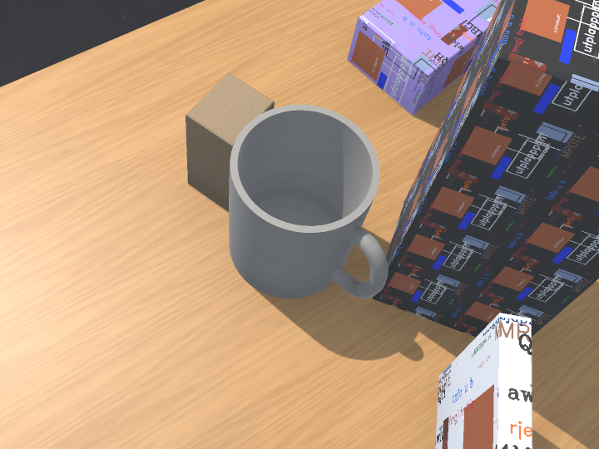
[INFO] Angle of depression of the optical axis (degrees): 62
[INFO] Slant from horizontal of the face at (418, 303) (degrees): 90
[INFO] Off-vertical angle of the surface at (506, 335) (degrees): 90
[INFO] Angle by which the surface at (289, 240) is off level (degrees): 89
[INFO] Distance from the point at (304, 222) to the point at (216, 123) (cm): 10.4
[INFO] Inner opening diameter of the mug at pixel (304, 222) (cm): 7.6
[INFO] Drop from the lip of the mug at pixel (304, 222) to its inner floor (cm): 9.8
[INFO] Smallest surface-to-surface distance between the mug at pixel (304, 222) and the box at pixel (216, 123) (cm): 0.4
